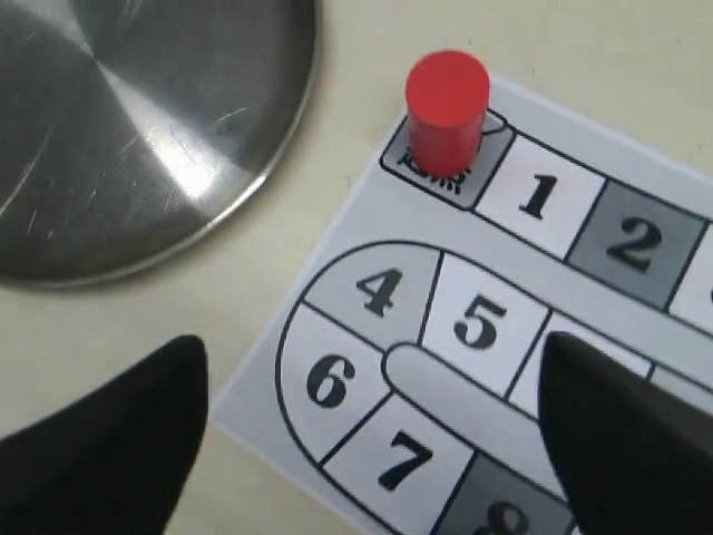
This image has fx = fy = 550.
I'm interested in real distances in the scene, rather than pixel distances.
### What is the direct line distance between pixel (508, 504) and pixel (511, 124)? Answer in a sentence.
It's about 6.8 in.

### How far would I have to move to get from pixel (76, 422) to pixel (109, 40) in a straight line? Tell me briefly.
Looks like 11.2 in.

### How far is pixel (508, 504) from where the picture was taken? Tell me briefly.
9.1 in.

### What depth would a depth sensor at the camera report for pixel (511, 124)? Answer in a sentence.
It's 10.8 in away.

### Need the farther of pixel (76, 422) and pixel (279, 420) from the camera. Answer in a sentence.
Pixel (279, 420) sits farther back.

### how far apart pixel (364, 507) and pixel (36, 288)
Tell me briefly.
Roughly 7.4 in.

### Depth estimate for pixel (36, 288), please. Tell me briefly.
10.7 in, roughly.

